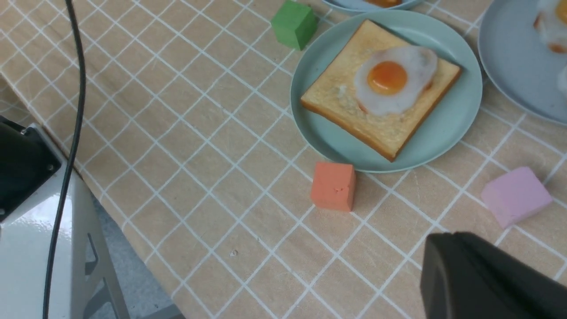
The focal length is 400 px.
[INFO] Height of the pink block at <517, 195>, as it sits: 3.4 cm
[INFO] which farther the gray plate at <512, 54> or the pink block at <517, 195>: the gray plate
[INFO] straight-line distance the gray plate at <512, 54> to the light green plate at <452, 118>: 9.3 cm
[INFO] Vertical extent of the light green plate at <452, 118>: 1.7 cm
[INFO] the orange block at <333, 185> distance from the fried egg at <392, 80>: 12.4 cm
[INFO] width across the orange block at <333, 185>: 3.8 cm
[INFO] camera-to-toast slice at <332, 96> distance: 41.4 cm
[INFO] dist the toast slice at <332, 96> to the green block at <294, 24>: 9.6 cm
